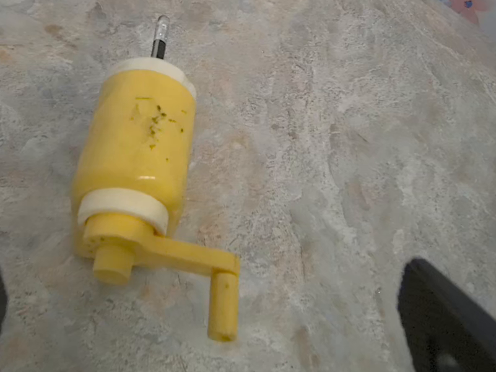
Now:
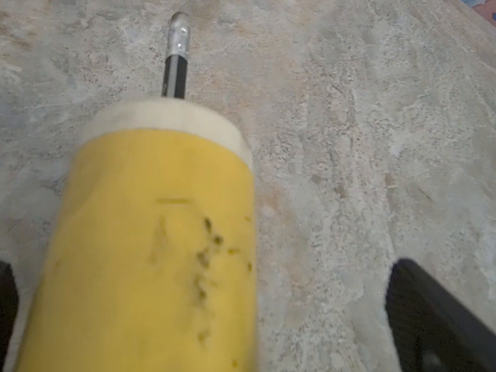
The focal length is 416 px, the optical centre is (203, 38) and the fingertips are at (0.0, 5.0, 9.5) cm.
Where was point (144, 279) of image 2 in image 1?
[127, 125]
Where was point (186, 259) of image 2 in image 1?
[146, 119]
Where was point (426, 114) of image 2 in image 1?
[375, 83]
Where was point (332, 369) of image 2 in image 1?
[272, 235]
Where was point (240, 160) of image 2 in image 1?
[182, 85]
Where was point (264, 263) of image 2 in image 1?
[230, 175]
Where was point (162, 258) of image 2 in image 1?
[135, 118]
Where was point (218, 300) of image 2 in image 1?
[161, 136]
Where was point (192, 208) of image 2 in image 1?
[151, 101]
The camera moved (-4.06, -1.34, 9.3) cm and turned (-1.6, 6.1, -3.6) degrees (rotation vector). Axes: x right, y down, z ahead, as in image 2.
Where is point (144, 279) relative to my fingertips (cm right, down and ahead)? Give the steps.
In image 1: (127, 125)
Lens distortion: small
With the camera's turn undone = (127, 125) rotated by (1.6, -6.1, 3.6) degrees = (76, 109)
Shift in y = 109 - 279 = -170 px
Pixels from centre = 109 - 38 = 71 px
Depth = (focal length × move down - pixels from centre × move ahead) / shift = (416 × (-1.34) - 71 × 9.3) / (-170) = (-557.44 - 660.3) / (-170) = -1217.74 / (-170) = 7.2 cm
Right of the camera ≈ -1.0 cm
Down from the camera ≈ 3.9 cm
Offset = (right, down, depth) - fingertips = (-1.0, 3.9, 7.2) - (0.0, 5.0, 9.5) = (-1.0, -1.1, -2.3) cm
If I closed now, would that point be between the fingertips? no
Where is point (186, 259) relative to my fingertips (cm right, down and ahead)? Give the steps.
In image 1: (146, 119)
Lens distortion: small
With the camera's turn undone = (146, 119) rotated by (1.6, -6.1, 3.6) degrees = (96, 103)
Shift in y = 103 - 259 = -156 px
Pixels from centre = 103 - 38 = 65 px
Depth = (focal length × move down - pixels from centre × move ahead) / shift = (416 × (-1.34) - 65 × 9.3) / (-156) = (-557.44 - 604.5) / (-156) = -1161.94 / (-156) = 7.4 cm
Right of the camera ≈ -0.3 cm
Down from the camera ≈ 3.7 cm
Offset = (right, down, depth) - fingertips = (-0.3, 3.7, 7.4) - (0.0, 5.0, 9.5) = (-0.3, -1.3, -2.1) cm
If I closed now, would that point be between the fingertips? no
